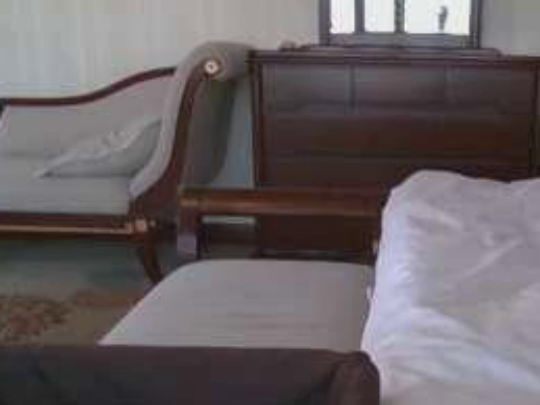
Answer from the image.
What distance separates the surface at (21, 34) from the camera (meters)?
about 3.963 meters
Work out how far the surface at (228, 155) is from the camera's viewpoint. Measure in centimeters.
about 380.7 centimeters
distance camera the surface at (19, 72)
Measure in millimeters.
about 3995 millimeters
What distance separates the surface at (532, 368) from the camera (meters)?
about 0.694 meters
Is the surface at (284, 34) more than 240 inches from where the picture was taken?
no
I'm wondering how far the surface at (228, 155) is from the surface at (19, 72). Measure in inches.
about 39.6 inches
